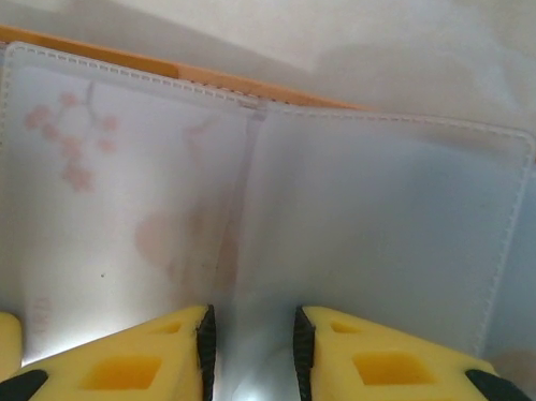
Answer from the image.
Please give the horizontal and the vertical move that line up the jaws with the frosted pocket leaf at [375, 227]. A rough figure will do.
22 mm to the right and 28 mm up

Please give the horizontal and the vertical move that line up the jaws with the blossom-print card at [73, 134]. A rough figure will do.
41 mm to the left and 38 mm up

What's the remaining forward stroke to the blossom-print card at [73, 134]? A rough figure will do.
around 18 mm

